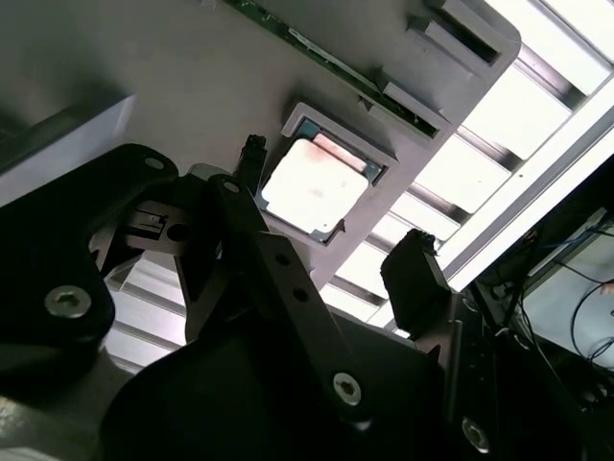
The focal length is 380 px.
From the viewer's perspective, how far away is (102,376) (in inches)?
2.36

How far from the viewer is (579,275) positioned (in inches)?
45.33

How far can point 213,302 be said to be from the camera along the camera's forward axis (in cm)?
9.7

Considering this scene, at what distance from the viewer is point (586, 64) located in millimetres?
177

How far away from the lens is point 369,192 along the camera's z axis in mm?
205

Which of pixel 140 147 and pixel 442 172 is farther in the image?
pixel 442 172

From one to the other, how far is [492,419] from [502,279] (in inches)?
51.93

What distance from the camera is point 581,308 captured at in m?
1.231

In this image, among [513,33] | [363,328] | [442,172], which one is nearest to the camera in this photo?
[363,328]

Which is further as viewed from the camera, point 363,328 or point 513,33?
point 513,33

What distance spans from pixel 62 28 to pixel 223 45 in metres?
0.070

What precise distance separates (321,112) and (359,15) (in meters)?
0.043

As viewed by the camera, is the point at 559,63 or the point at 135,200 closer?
the point at 135,200

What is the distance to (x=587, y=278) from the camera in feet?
3.791

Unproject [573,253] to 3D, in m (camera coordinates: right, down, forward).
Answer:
(0.784, 0.071, 1.102)

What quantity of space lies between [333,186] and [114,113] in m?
0.107

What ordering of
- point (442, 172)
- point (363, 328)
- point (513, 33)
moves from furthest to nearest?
point (442, 172) > point (513, 33) > point (363, 328)

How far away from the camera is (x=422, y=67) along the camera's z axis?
6.72 inches

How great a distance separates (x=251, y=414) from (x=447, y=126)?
145 millimetres

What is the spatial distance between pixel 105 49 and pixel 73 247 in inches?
5.50

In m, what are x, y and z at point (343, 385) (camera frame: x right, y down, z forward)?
(0.007, 0.027, 0.065)

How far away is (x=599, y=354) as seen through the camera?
1.361 meters

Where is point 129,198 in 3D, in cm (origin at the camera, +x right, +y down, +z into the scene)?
(-4.0, -0.7, 8.7)
